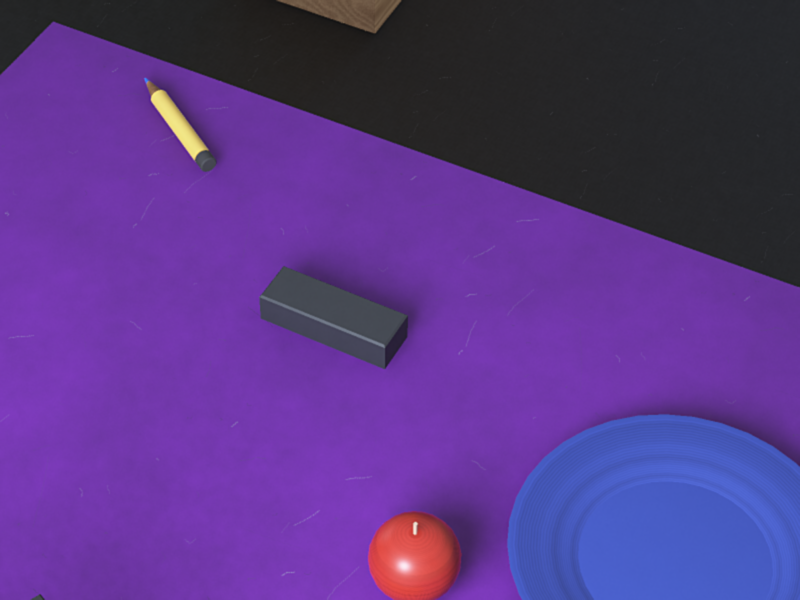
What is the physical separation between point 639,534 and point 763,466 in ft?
0.336

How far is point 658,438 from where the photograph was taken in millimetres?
1326

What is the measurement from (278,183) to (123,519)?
1.113 feet

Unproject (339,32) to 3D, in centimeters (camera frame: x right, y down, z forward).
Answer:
(-9.0, -39.7, 281.9)

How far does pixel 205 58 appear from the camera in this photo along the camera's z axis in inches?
109.34

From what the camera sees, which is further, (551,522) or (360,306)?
(360,306)

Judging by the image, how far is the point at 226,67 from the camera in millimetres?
2764

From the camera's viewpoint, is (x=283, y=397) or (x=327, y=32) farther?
(x=327, y=32)

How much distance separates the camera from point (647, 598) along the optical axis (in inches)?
49.16

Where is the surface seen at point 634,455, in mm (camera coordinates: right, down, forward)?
(163, 108, 1319)

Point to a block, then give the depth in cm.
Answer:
[334, 317], 138.2 cm

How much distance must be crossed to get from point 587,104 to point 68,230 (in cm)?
136.5

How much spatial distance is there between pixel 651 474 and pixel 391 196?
331mm

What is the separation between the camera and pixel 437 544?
1.218 metres

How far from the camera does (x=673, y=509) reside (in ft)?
4.255

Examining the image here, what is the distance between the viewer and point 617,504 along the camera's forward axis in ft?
4.263

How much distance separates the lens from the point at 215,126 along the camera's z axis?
1.557 meters

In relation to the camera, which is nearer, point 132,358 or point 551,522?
point 551,522
